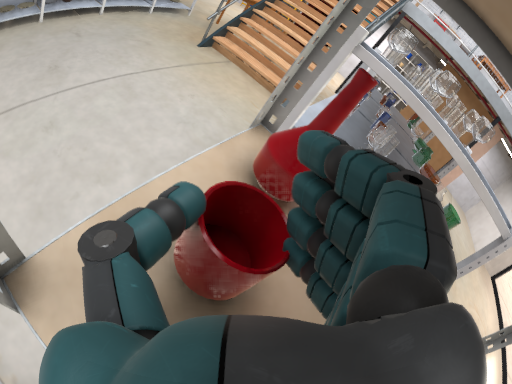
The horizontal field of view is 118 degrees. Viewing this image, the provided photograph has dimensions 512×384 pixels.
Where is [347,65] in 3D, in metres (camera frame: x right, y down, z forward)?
(2.743, -3.792, 6.474)

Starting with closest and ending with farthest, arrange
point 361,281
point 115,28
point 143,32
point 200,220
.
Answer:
1. point 361,281
2. point 200,220
3. point 115,28
4. point 143,32

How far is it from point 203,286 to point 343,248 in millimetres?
115

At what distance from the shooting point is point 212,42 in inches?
120.64

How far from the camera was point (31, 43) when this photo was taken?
1.47 m

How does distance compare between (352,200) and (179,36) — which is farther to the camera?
(179,36)

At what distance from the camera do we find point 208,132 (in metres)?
1.97

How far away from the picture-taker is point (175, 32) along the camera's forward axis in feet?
9.62

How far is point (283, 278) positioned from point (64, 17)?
12.465 ft

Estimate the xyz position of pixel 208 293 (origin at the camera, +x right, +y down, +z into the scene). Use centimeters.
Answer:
(-3.9, 8.3, 19.0)

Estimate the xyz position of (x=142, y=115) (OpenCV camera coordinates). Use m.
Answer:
(-0.867, -0.584, 1.709)

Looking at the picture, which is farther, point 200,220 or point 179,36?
point 179,36

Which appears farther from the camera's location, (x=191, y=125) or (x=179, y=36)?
(x=179, y=36)

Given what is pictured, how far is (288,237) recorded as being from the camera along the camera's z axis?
0.642 feet

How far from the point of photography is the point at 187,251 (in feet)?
0.58

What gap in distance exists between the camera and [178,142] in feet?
5.71

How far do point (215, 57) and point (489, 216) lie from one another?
807.8 centimetres

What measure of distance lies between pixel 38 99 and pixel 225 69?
7.199ft

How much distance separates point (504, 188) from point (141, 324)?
358.69 inches

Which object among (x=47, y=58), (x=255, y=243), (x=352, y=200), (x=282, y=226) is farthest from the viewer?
(x=47, y=58)

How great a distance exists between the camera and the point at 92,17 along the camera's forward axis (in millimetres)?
2225

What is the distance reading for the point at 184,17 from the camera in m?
3.52

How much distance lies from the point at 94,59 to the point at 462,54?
573.2 cm
